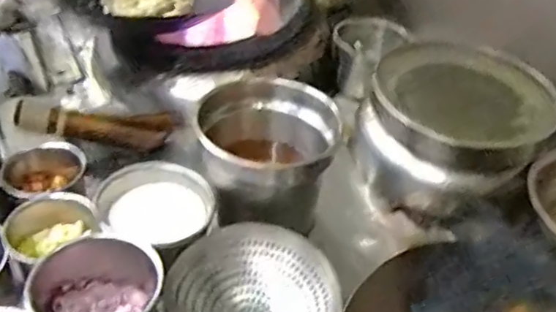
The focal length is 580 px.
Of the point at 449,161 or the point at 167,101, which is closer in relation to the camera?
the point at 449,161

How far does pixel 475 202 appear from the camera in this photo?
106.4cm

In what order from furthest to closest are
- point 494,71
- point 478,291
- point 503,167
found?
point 494,71 → point 503,167 → point 478,291

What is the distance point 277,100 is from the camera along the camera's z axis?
101.3 centimetres

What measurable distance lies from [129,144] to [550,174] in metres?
0.813

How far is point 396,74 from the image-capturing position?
1210 millimetres

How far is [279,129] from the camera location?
3.438 ft

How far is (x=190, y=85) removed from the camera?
122.7 centimetres

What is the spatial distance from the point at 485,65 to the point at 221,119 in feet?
1.786

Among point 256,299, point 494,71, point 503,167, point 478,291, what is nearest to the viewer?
point 478,291

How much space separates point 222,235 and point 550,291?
465 mm

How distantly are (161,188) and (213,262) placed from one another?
153 mm

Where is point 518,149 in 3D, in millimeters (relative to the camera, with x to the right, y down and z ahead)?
(414, -11, 998)

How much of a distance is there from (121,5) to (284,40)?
16.83 inches

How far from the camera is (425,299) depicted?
0.727m

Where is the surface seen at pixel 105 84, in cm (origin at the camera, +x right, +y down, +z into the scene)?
(-39.9, -16.6, 133.0)

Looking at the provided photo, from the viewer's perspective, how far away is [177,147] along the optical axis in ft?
4.010

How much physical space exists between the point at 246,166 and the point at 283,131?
0.206 meters

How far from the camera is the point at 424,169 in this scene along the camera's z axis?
3.433 ft

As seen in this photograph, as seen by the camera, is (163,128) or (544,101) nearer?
(544,101)

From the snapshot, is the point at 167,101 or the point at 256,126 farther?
the point at 167,101

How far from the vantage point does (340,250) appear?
111.8cm

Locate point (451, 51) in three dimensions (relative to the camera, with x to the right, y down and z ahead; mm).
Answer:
(355, -215, 1187)
